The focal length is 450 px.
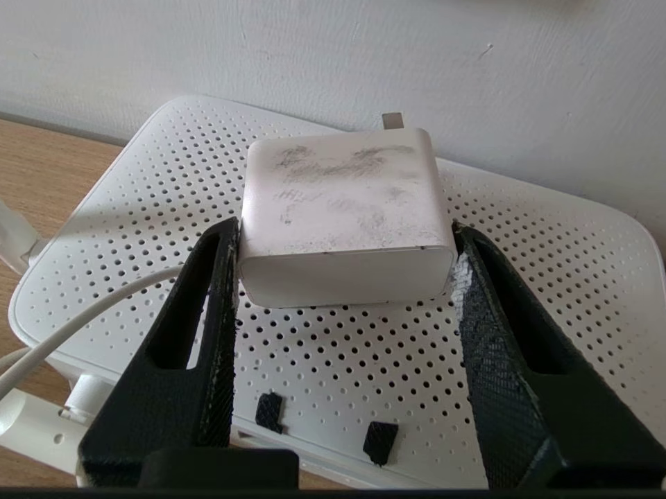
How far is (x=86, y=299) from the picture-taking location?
0.446ft

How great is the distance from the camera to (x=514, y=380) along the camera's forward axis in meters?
0.09

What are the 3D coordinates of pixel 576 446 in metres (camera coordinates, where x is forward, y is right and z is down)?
(0.075, 0.040, 0.032)

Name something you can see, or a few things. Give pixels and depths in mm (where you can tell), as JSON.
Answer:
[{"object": "thin white cord", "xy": [57, 338]}, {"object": "router", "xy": [347, 361], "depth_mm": 135}, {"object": "adapter", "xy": [347, 208], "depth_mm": 130}]

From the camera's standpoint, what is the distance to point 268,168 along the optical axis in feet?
0.46

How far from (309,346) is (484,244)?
2.28 inches

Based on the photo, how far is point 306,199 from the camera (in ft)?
0.44

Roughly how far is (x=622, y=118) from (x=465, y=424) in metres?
0.11

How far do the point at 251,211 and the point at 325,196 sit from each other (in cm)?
2.2

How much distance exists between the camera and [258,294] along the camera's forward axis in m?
0.14

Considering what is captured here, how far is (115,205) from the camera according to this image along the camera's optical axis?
15.7 cm

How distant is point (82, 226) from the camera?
150 mm

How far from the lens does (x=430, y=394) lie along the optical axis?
133 millimetres

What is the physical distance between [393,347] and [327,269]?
0.111 feet

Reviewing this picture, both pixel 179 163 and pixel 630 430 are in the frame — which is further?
pixel 179 163

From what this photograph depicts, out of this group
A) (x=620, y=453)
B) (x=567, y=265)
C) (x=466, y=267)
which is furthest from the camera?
(x=567, y=265)

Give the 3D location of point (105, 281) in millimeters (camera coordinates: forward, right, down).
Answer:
(139, -73, 10)

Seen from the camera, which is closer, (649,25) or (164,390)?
(164,390)
